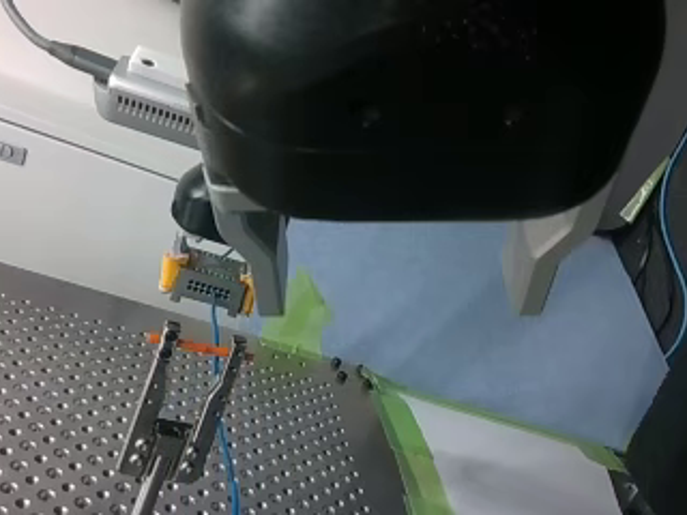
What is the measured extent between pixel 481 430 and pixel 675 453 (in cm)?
21.6

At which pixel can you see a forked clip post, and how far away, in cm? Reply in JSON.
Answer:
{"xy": [174, 430], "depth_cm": 25.7}

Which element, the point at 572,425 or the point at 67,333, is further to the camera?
the point at 572,425

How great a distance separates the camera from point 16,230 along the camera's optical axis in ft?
3.438

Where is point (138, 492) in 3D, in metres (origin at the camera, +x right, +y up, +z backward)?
(-0.125, -0.144, -0.396)

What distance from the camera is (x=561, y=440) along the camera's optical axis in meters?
0.760

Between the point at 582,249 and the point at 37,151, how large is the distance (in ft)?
2.991

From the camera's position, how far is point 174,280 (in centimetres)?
42.5

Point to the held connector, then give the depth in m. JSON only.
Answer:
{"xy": [202, 282], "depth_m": 0.426}

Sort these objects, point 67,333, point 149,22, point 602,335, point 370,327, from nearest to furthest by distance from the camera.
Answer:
1. point 67,333
2. point 370,327
3. point 602,335
4. point 149,22

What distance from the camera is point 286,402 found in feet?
1.880

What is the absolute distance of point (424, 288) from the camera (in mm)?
996

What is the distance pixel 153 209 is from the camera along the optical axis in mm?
1071

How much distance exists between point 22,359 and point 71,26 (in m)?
0.882

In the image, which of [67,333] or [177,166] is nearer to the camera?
[67,333]

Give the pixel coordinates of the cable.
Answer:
[228,460]

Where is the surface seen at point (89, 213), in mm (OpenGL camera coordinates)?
(-409, 70, -1056)

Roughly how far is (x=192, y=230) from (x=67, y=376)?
170 mm

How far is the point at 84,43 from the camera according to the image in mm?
1186

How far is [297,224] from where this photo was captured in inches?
40.88
